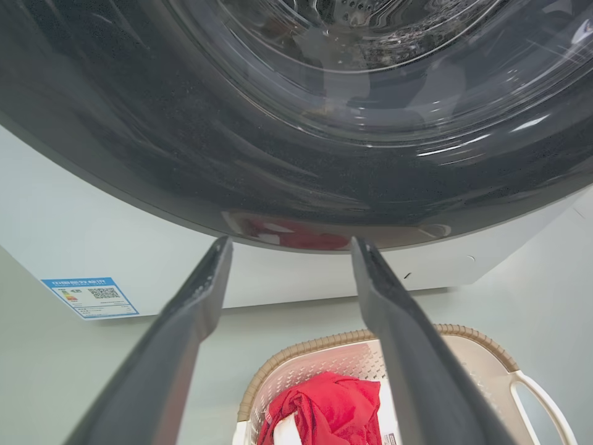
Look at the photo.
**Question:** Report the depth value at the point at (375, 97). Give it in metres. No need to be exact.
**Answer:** 0.22 m

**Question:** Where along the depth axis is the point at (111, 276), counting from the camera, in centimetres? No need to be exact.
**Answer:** 32 cm

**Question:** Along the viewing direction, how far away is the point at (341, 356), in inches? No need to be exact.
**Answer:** 13 in

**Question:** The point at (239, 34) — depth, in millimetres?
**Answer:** 182 mm

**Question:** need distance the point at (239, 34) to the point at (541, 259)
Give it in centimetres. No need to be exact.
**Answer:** 79 cm

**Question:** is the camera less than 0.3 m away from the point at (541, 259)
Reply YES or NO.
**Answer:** NO

